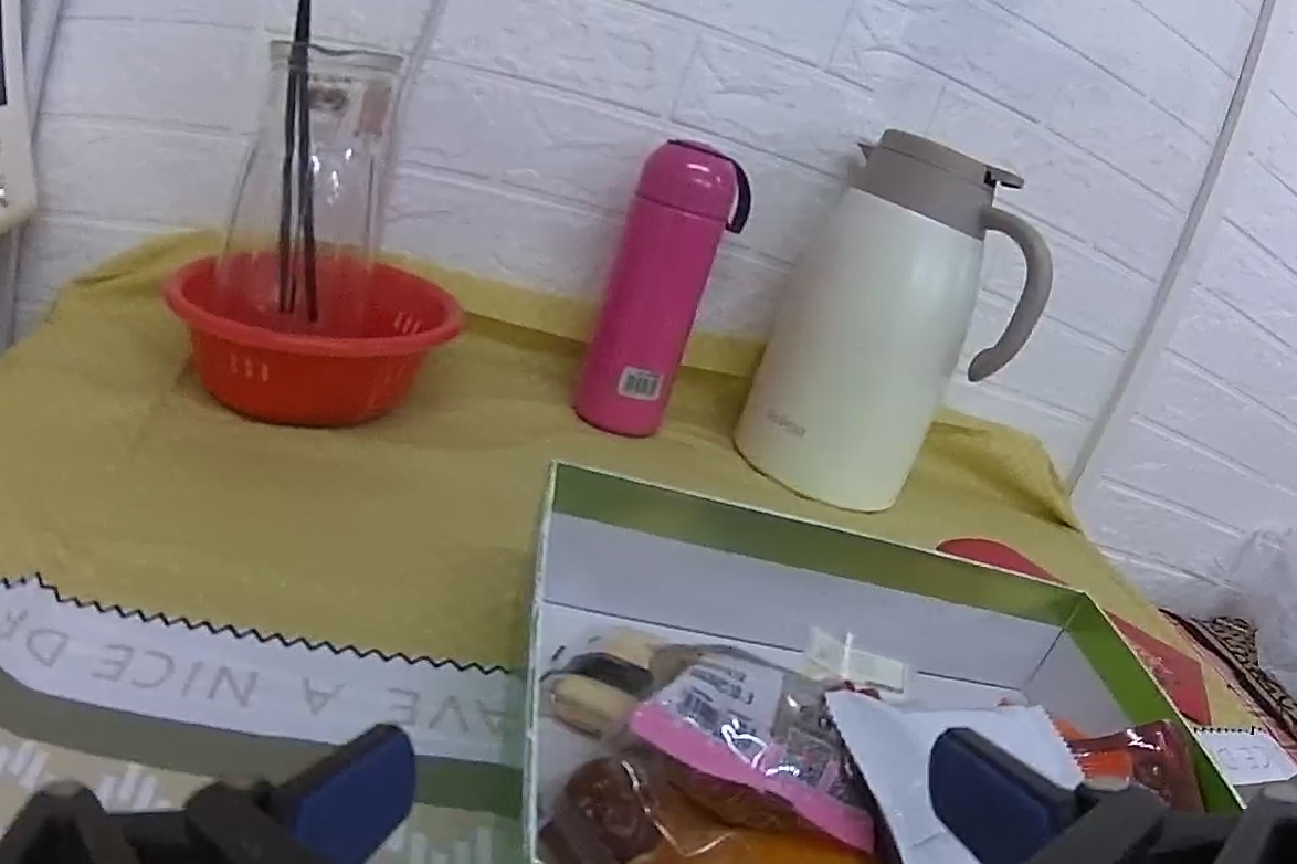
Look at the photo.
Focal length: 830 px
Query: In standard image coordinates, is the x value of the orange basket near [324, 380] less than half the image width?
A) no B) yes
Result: B
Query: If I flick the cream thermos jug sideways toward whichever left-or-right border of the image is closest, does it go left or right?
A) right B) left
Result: A
